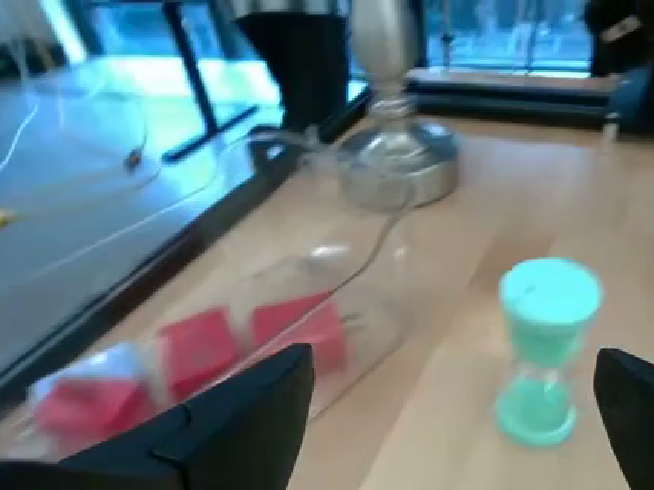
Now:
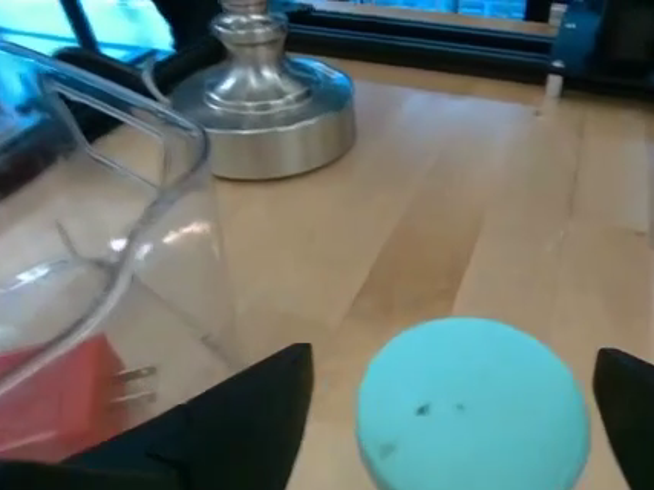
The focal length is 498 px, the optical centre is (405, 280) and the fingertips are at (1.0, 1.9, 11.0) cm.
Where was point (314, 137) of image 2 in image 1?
[434, 178]
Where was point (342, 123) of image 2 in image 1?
[454, 168]
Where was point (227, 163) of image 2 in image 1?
[375, 198]
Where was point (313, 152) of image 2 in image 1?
[433, 189]
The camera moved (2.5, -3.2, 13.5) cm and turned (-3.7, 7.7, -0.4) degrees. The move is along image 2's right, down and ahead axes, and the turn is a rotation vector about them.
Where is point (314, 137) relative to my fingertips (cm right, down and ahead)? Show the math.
In image 1: (434, 178)
Lens distortion: small
With the camera's turn undone = (434, 178) rotated by (3.7, -7.7, 0.4) degrees = (368, 144)
Parallax in x = 368 - 314 = 54 px
Pixels from centre = 368 - 405 = -37 px
Depth = (focal length * move right - pixels from centre * move ahead) / parallax = (498 * 2.5 - (-37) * 13.5) / 54 = (1245 - (-499.5)) / 54 = 1744.5 / 54 = 32.3 cm
Right of the camera = (x - centre x) * depth / focal length = (314 - 405) * 32.3 / 498 = -5.9 cm
Down from the camera = (y - centre y) * depth / focal length = (137 - 280) * 32.3 / 498 = -9.3 cm
Offset = (right, down, depth) - fingertips = (-5.9, -9.3, 32.3) - (1.0, 1.9, 11.0) = (-6.9, -11.2, 21.3) cm
Would closing now pinch that exact spot? no
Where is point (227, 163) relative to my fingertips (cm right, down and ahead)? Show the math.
In image 1: (375, 198)
Lens distortion: small
With the camera's turn undone = (375, 198) rotated by (3.7, -7.7, 0.4) degrees = (307, 162)
Parallax in x = 307 - 227 = 80 px
Pixels from centre = 307 - 405 = -98 px
Depth = (focal length * move right - pixels from centre * move ahead) / parallax = (498 * 2.5 - (-98) * 13.5) / 80 = (1245 - (-1323)) / 80 = 2568 / 80 = 32.1 cm
Right of the camera = (x - centre x) * depth / focal length = (227 - 405) * 32.1 / 498 = -11.5 cm
Down from the camera = (y - centre y) * depth / focal length = (163 - 280) * 32.1 / 498 = -7.5 cm
Offset = (right, down, depth) - fingertips = (-11.5, -7.5, 32.1) - (1.0, 1.9, 11.0) = (-12.5, -9.4, 21.1) cm
Would closing now pinch that exact spot? no
